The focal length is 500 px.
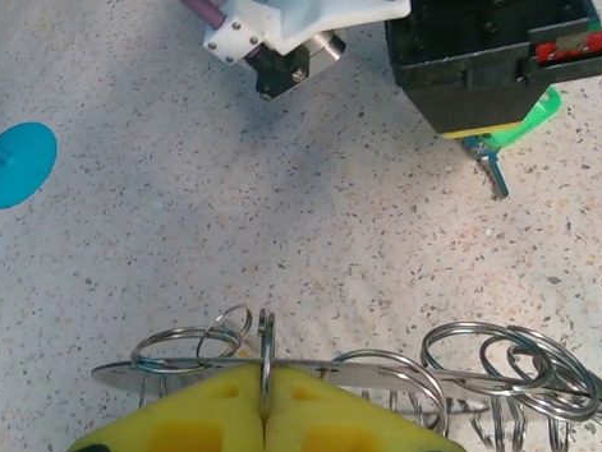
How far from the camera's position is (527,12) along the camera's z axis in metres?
0.165

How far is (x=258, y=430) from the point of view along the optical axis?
0.227 feet

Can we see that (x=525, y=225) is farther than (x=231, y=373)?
Yes

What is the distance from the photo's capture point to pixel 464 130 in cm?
22.3

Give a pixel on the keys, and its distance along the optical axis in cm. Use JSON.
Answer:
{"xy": [492, 170], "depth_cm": 26.5}

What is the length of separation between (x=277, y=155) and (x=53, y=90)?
213 mm

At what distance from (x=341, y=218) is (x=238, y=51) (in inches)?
4.59

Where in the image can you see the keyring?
(490, 374)

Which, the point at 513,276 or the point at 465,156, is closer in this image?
the point at 513,276

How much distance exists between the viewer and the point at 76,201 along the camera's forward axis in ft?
1.082

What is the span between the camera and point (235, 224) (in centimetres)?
29.2

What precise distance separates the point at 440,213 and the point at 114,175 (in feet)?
0.695

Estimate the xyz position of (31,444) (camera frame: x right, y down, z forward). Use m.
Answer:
(-0.150, 0.123, 0.267)

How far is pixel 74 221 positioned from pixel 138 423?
28.6 cm

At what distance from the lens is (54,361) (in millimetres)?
284

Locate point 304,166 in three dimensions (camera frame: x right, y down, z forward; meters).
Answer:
(0.002, -0.035, 0.296)

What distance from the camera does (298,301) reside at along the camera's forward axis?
0.264m

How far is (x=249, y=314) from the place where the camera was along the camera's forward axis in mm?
260

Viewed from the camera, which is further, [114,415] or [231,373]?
[114,415]
